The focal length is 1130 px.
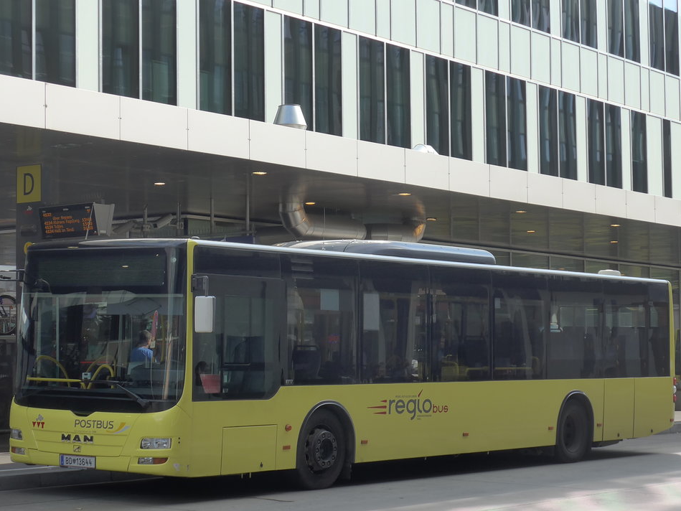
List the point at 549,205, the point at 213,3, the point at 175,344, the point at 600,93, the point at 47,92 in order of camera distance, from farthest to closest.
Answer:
the point at 600,93
the point at 549,205
the point at 213,3
the point at 47,92
the point at 175,344

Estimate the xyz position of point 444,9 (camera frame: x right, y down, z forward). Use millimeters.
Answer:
(2282, -5388, 24848)

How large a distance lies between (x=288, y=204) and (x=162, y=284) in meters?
11.0

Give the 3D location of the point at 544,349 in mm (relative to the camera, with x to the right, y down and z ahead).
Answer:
(3091, 1421, 17094)

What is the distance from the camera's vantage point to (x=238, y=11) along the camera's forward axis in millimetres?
20317

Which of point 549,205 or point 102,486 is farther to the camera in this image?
point 549,205

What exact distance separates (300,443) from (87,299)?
3004mm

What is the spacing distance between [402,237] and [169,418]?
14360 mm

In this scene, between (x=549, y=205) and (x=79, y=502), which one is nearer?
(x=79, y=502)

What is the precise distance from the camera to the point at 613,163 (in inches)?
1163

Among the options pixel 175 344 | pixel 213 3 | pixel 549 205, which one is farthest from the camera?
pixel 549 205

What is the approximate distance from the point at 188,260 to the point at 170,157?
6.25 m

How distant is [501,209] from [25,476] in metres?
13.8

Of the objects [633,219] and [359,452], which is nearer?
[359,452]

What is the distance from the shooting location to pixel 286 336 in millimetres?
13287

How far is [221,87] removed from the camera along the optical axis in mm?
20070

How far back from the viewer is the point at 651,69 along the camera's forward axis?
102 feet

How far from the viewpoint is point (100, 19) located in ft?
59.5

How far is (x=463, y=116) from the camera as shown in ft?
82.5

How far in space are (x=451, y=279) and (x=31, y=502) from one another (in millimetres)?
6388

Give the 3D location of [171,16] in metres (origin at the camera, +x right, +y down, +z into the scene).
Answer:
(-2.88, -4.06, 19.23)

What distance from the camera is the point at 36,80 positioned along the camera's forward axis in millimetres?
16414

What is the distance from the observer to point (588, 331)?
17945mm
